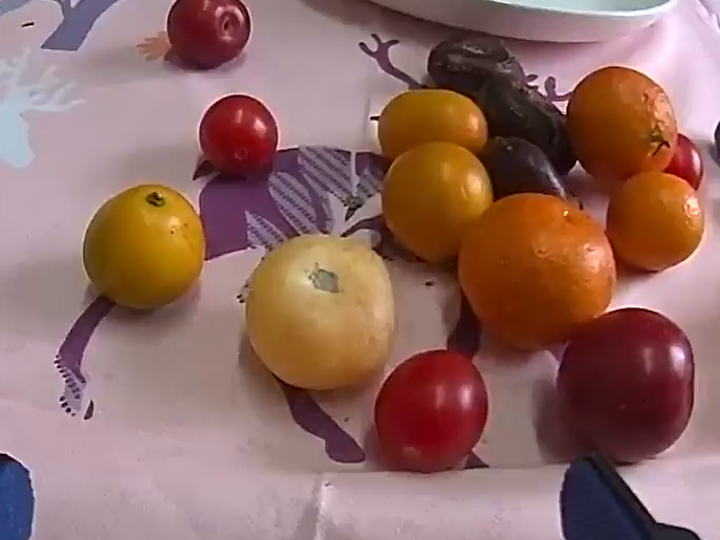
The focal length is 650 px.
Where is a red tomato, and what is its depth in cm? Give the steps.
Location: (435, 403)
Edge pixels: (431, 350), (431, 471)
Apparent size = 471 − 350 = 121 px
Actual size ≈ 3.0 cm
Distance from the camera = focal length × actual size / apparent size = 650 × 3.0 / 121 = 16.1 cm
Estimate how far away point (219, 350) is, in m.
0.187
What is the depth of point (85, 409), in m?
0.172
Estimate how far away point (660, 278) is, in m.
0.206
